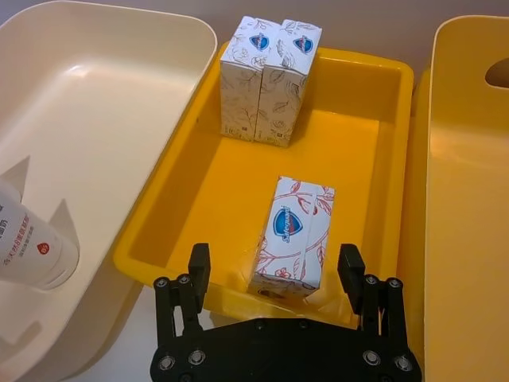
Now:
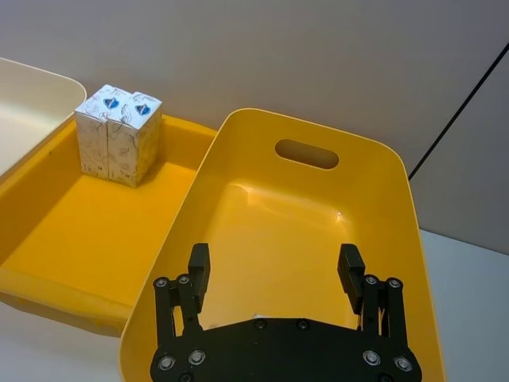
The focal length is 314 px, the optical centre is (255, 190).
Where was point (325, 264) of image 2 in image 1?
out of view
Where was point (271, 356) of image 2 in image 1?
on the gripper
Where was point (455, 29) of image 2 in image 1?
out of view
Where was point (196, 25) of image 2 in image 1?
out of view
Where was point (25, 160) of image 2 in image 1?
[175, 134]
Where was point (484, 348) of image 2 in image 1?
out of view
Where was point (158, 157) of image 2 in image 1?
[304, 105]
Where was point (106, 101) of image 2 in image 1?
[253, 40]
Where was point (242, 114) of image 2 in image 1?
[450, 28]
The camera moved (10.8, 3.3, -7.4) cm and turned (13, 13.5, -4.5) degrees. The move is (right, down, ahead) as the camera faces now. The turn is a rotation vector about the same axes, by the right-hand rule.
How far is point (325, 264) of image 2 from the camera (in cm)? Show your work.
Match in image 1: out of view, so can't triangulate
Estimated depth ~ 38.0 cm
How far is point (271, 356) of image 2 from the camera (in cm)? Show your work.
Match in image 1: it moves with the camera, so can't triangulate
Estimated depth ~ 11.0 cm
